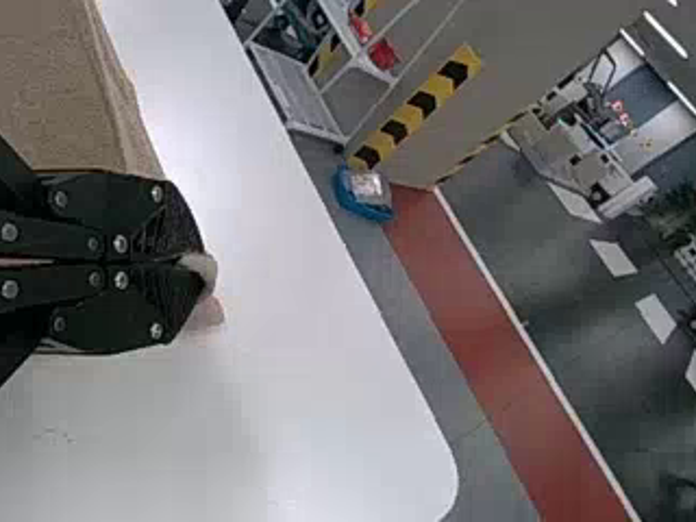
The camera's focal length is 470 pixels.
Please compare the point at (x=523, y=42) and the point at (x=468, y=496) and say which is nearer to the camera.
the point at (x=468, y=496)
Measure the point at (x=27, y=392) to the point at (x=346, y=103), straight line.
~2.37 meters
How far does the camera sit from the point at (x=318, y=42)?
~2.57 meters
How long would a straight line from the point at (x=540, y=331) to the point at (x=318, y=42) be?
~2.23 meters
